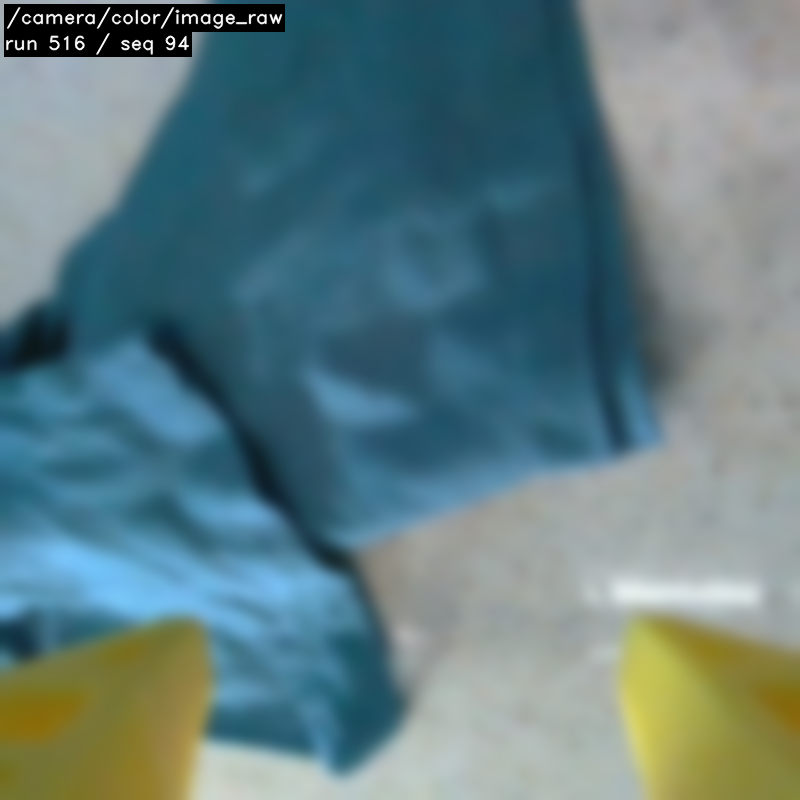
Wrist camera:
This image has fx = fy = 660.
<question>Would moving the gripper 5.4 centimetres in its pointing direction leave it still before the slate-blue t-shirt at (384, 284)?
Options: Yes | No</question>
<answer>Yes</answer>
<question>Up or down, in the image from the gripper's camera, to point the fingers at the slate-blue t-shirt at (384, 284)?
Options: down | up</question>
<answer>up</answer>
